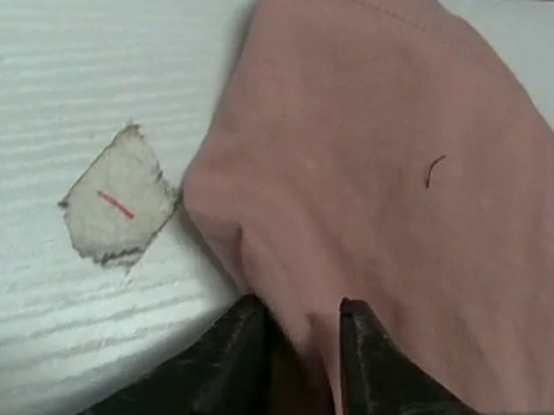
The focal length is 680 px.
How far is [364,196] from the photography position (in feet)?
0.556

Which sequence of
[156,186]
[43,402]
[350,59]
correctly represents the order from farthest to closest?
[350,59], [156,186], [43,402]

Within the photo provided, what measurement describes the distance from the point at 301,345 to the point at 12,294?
0.059m

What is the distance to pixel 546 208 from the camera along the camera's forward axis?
0.612 ft

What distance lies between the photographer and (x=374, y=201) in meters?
0.170

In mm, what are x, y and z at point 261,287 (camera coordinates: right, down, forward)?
(-3, 17, 146)

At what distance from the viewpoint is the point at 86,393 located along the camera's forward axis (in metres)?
0.135

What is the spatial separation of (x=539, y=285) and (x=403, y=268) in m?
0.043

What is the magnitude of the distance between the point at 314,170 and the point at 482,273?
2.08 inches

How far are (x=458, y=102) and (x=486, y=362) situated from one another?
2.76 inches

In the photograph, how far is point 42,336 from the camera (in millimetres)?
135

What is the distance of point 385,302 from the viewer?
162mm

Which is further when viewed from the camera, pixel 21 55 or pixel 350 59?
pixel 350 59

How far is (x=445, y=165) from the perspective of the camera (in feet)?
0.584

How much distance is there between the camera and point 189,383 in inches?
3.71

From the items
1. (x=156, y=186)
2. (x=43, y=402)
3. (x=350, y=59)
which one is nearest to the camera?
(x=43, y=402)

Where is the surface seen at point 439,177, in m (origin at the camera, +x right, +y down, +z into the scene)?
(0.043, -0.008, 0.177)

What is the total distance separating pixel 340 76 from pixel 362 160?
22mm

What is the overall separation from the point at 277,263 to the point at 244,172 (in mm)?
23

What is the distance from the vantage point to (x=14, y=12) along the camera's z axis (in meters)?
0.152

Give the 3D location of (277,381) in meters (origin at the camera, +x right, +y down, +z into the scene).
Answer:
(0.000, 0.038, 0.144)

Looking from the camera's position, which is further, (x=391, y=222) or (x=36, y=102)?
(x=391, y=222)

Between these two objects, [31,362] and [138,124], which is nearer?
[31,362]
